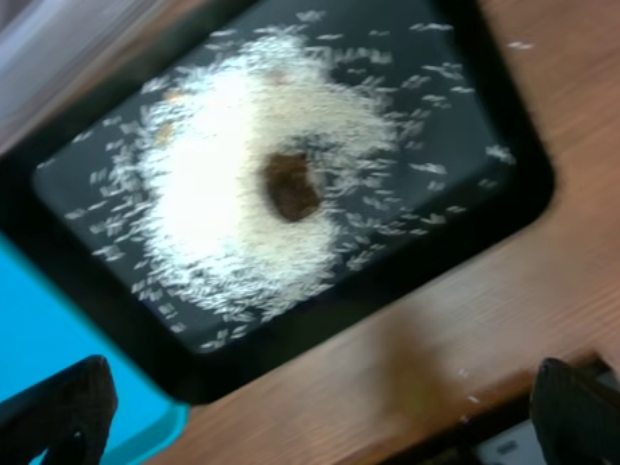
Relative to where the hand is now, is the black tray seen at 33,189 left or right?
I'm going with left.
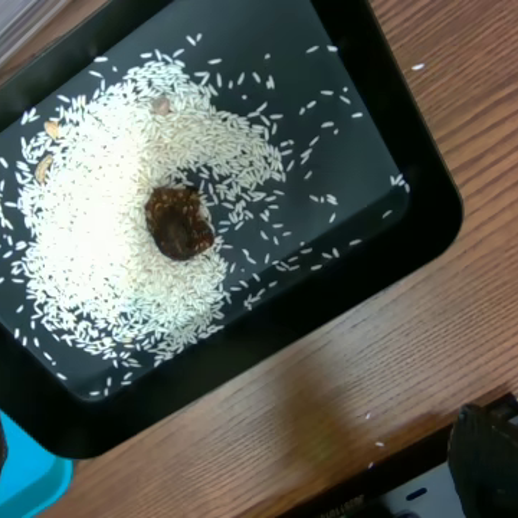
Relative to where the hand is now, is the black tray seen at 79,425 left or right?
I'm going with left.
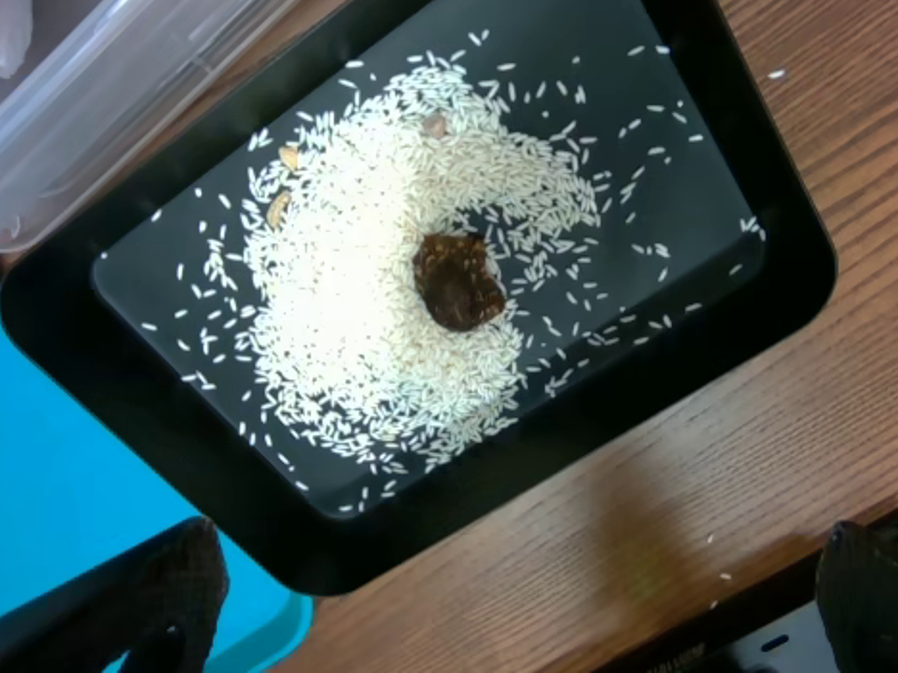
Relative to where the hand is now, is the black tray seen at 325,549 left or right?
I'm going with left.
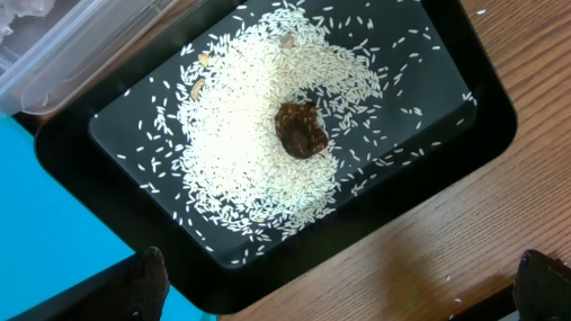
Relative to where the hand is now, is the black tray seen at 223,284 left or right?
I'm going with left.
